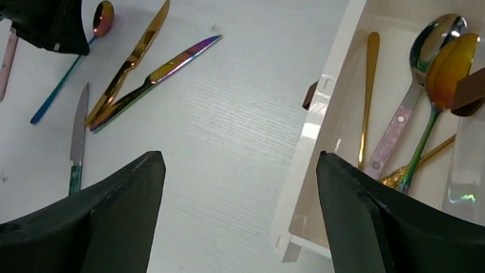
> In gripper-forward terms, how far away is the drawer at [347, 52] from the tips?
148 mm
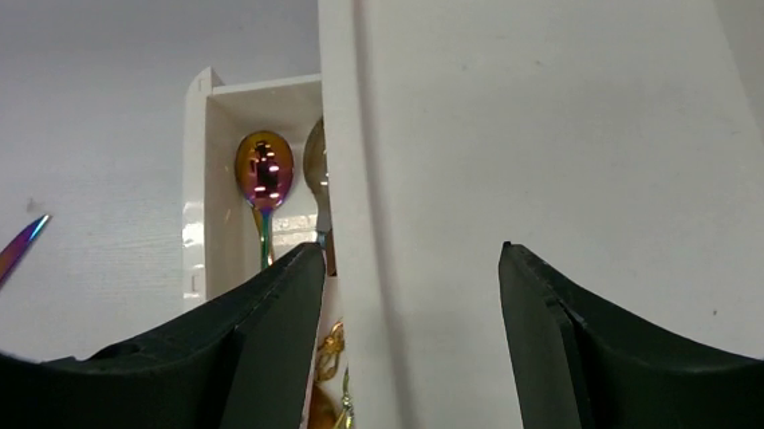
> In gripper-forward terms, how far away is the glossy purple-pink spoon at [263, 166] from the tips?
157 mm
